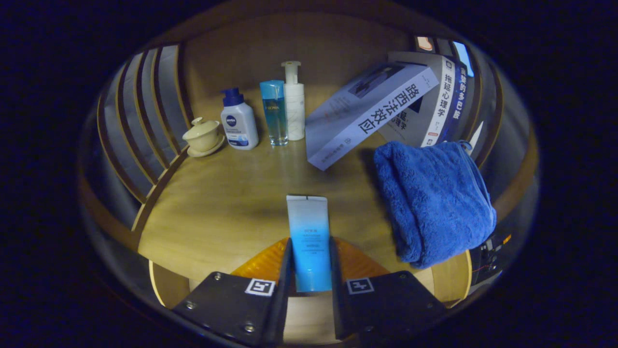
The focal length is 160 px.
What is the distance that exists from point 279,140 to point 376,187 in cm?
20.6

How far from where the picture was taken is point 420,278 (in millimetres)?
111

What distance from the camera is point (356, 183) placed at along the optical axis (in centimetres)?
22.6

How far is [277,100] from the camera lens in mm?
228

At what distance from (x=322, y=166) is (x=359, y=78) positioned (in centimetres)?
23.4

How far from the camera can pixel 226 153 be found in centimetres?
28.9

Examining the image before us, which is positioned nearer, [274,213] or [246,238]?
[246,238]

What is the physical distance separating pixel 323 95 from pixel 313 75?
0.06 m

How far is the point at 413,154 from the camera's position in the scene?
168 millimetres

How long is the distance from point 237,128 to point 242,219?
186mm

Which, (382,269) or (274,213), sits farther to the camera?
(274,213)

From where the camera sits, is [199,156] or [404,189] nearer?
[404,189]

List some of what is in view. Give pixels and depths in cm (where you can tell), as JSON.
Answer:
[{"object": "lidded cup", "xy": [203, 137], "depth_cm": 24.3}, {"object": "leaning book", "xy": [359, 116], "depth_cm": 17.8}, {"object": "wooden countertop", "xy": [227, 193], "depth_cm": 21.0}, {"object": "blue-and-white tube", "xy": [309, 241]}, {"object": "folded blue towel", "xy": [432, 200], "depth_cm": 12.2}, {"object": "white pump bottle", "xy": [294, 104], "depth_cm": 25.6}]

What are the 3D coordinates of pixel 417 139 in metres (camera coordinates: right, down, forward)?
(0.179, -0.080, 0.220)

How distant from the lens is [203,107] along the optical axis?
0.28 m

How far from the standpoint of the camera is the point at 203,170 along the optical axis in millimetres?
250

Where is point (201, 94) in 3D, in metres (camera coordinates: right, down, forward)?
(-0.263, -0.231, 0.245)

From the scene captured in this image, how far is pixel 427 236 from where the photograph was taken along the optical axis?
0.353 feet
